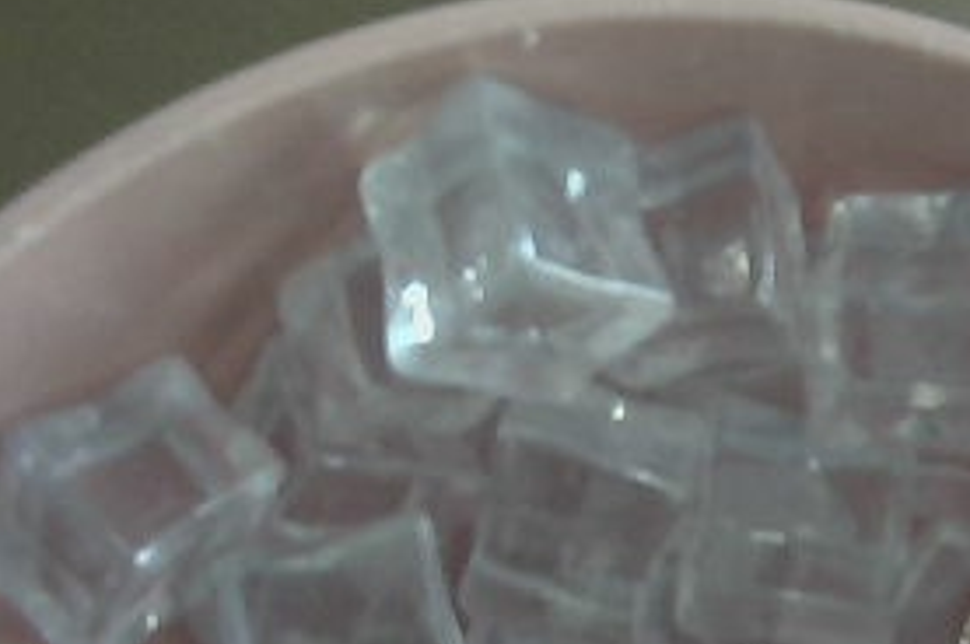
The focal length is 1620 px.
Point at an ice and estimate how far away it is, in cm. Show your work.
Position in the image: (106, 495)
Edges: (15, 602), (211, 397)
Size in the image = sqrt((211 - 15)^2 + (602 - 397)^2) = 284 px
Real size ≈ 3.1 cm
Distance = focal length * real size / size in the image = 1620 * 3.1 / 284 = 17.7 cm
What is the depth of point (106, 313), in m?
0.178
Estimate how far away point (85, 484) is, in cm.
18.0
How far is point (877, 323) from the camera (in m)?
0.185
